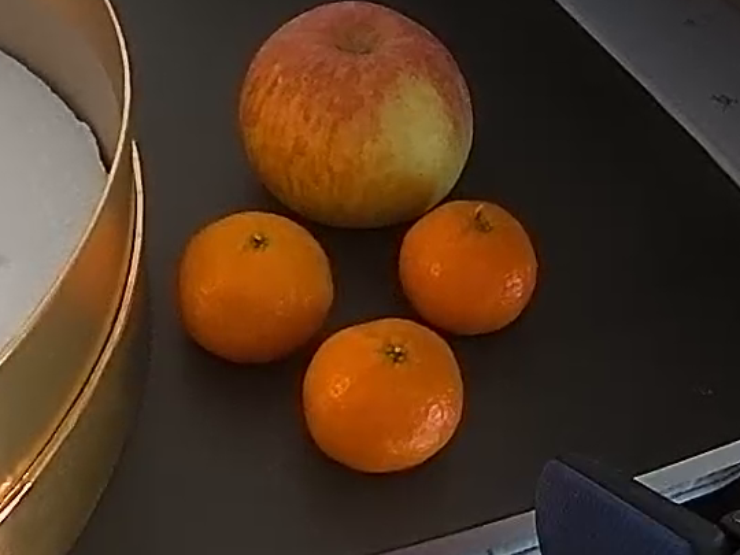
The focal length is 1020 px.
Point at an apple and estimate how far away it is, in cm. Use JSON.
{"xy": [352, 110], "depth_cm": 32.8}
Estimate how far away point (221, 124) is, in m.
0.412
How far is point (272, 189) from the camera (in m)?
0.358
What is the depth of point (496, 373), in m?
0.318
